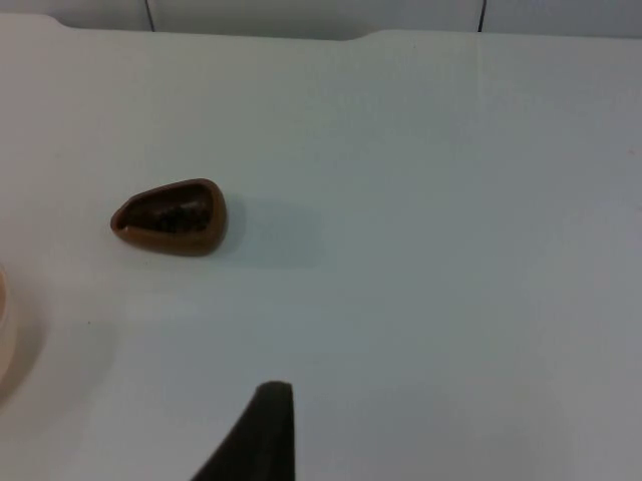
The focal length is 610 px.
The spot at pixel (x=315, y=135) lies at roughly 0.603 metres from the camera.
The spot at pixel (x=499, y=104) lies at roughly 0.627 metres from the camera.
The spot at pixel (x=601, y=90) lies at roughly 0.637 metres from the camera.
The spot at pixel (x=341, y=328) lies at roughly 0.456 metres from the camera.
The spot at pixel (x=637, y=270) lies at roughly 0.484 metres from the camera.
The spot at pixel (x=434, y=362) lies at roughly 0.435 metres from the camera.
